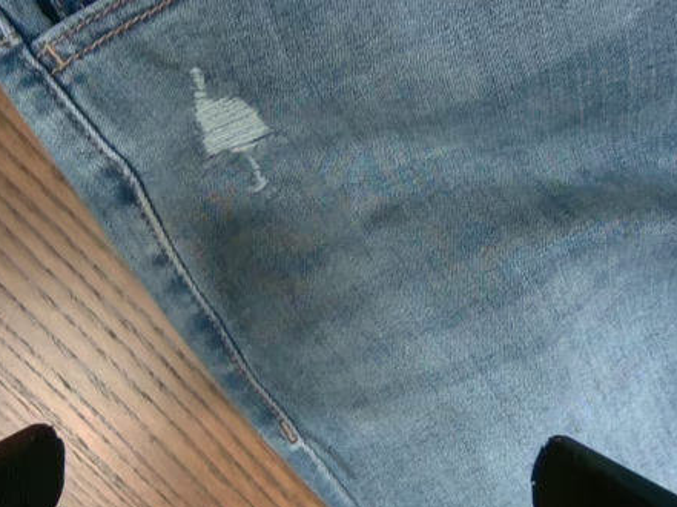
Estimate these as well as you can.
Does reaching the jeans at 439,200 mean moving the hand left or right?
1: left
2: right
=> 2
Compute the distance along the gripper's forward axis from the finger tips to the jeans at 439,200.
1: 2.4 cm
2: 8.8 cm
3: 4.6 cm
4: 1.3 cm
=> 2
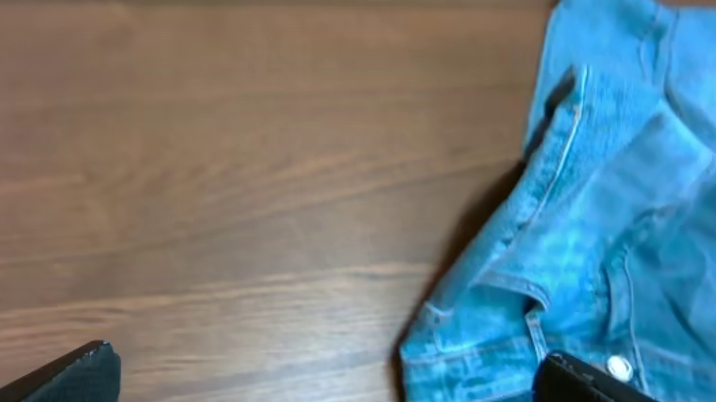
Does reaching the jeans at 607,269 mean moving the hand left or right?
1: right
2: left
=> 1
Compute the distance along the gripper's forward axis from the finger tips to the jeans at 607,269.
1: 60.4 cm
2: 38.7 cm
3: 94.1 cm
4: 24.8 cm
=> 4
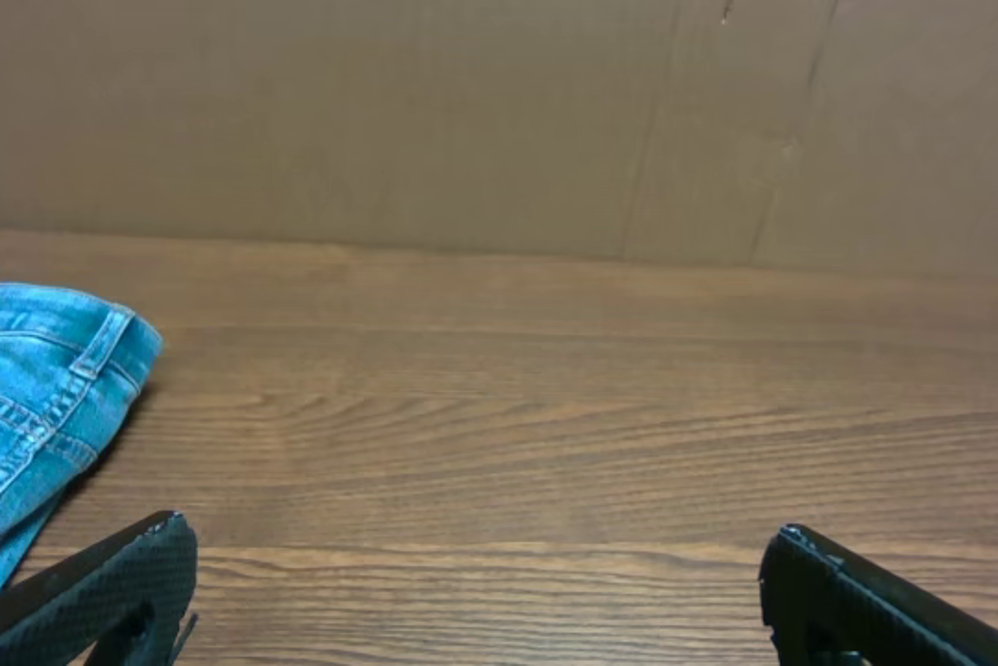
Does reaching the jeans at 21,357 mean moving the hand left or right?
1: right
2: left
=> 2
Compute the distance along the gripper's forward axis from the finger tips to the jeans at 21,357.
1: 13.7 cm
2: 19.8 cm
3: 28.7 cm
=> 2
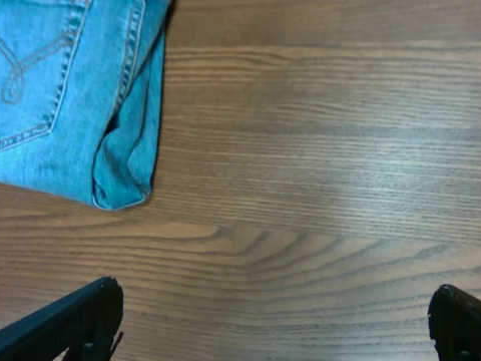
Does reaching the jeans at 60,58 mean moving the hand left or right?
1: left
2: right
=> 1
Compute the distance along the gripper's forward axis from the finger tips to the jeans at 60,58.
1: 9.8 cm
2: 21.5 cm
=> 2
